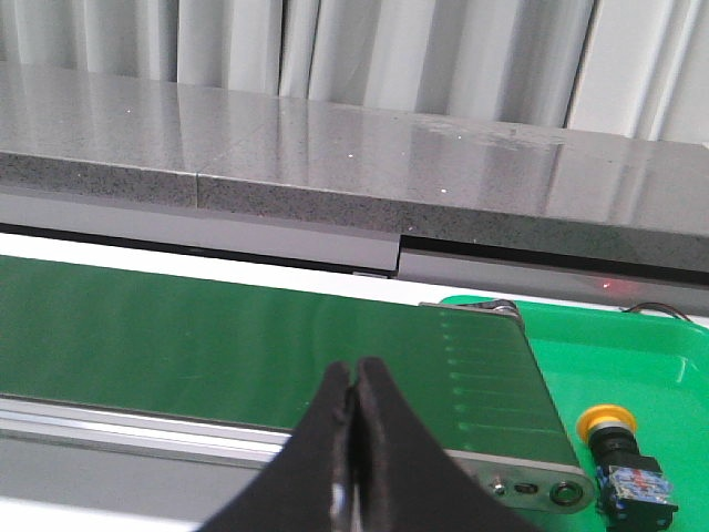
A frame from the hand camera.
Operator: Along the viewing direction, how far away is the conveyor belt at pixel (254, 344)?
A. 342 millimetres
B. 750 millimetres
Robot: A
Operator: How much distance separates the camera from the green tray at pixel (665, 366)?
A. 2273 millimetres
B. 498 millimetres
C. 1064 millimetres
Robot: B
Operator: How far off is the conveyor belt at pixel (254, 344) from the green tray at pixel (665, 366)?
A. 695 millimetres
B. 381 millimetres
Robot: B
